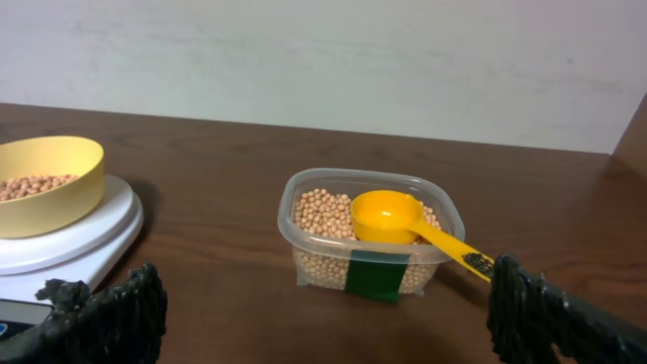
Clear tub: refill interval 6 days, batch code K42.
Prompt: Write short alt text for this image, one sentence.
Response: A gripper's view of a dark wood table with a yellow scoop in a clear tub of small tan balls and a yellow bowl on a white scale.

Prompt: Please tell me the depth of the yellow scoop at (389, 218) as seen from the camera. Use cm.
Response: approximately 30.7 centimetres

Prompt: Of the spot at pixel (91, 162) and the white scale at (70, 241), which one is farther from the camera?
Response: the spot at pixel (91, 162)

Prompt: Camera distance of the pale yellow bowl at (48, 196)? Use cm.
Response: approximately 25.6 centimetres

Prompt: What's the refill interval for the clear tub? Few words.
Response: 6 days

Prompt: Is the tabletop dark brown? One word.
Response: Yes

Prompt: What's nearer the camera in this picture, the spot at pixel (411, 37) or the spot at pixel (270, 245)?
Response: the spot at pixel (270, 245)

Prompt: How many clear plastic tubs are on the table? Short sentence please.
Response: There is one clear plastic tub.

